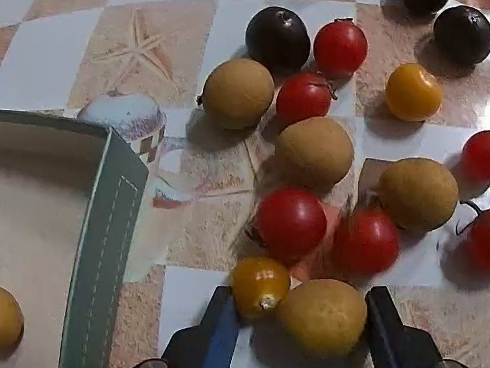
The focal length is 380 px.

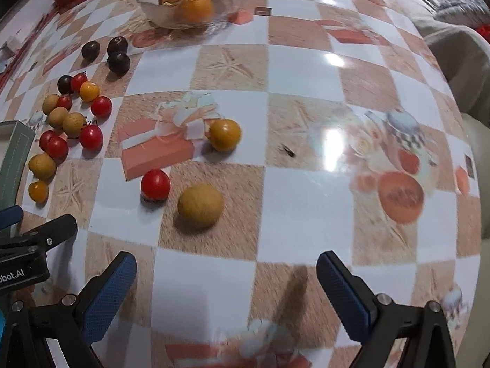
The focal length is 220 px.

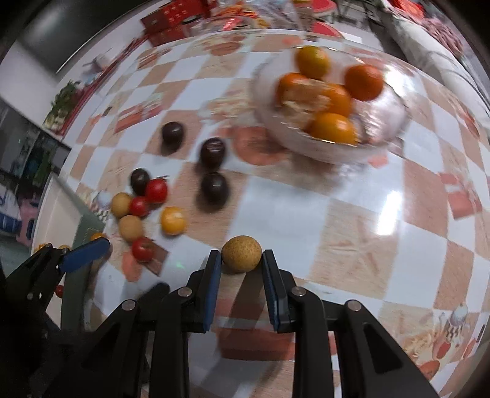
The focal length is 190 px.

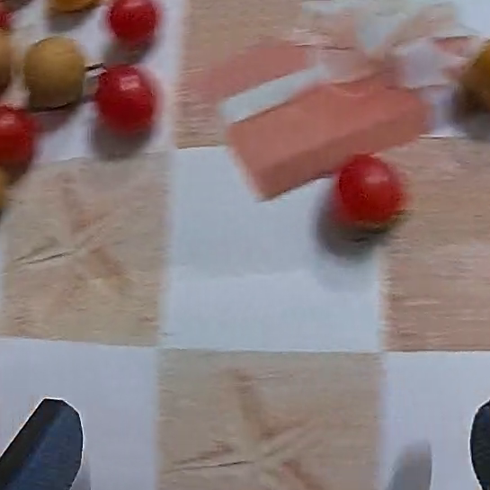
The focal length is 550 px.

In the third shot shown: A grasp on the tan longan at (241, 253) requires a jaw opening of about 0.026 metres.
